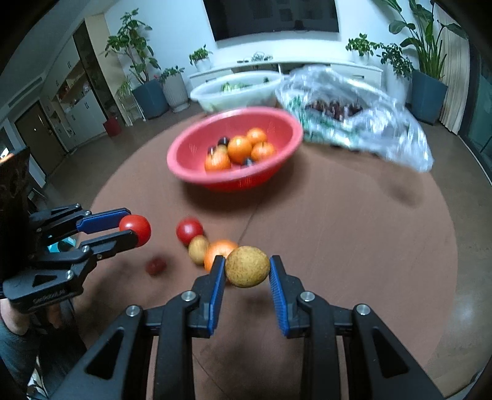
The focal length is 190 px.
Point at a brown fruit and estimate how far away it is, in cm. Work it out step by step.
Pixel: (246, 266)
Opposite edges: (224, 266), (269, 266)
Size in the image = 269 - 224 = 45 px
Physical size ~ 2.7 cm
Distance = focal length * physical size / size in the image = 190 * 2.7 / 45 = 11.4 cm
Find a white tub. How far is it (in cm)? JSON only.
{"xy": [214, 100], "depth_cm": 33.8}
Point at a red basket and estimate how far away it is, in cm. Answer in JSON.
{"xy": [187, 153], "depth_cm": 27.8}
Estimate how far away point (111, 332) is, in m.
0.049
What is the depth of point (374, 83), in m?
1.144
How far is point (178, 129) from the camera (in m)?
0.454
